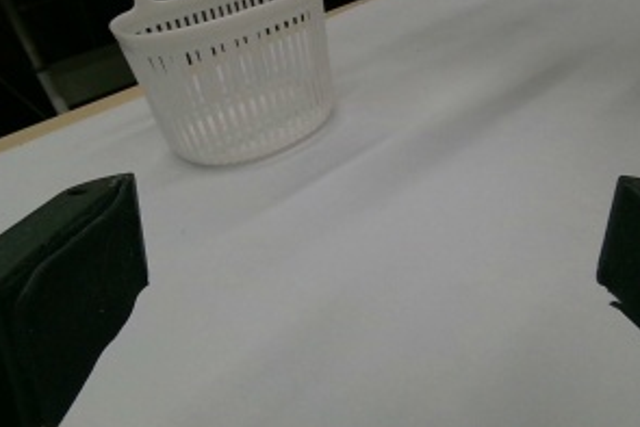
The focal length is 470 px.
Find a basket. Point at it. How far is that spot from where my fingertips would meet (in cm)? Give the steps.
Where the fingertips would meet: at (380, 199), depth ≈ 11.2 cm
Basket: at (222, 44), depth ≈ 27.0 cm
Ahead = object depth - fingertip depth = 27.0 - 11.2 = 15.8 cm
Right of the fingertips ≈ -7.7 cm
Down from the fingertips ≈ -8.6 cm
Total distance = √(ahead² + right² + down²) = √(15.8² + (-7.7)² + (-8.6)²) = 19.6 cm
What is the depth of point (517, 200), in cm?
24.9
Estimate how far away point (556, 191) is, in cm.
25.0
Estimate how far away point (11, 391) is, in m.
0.06
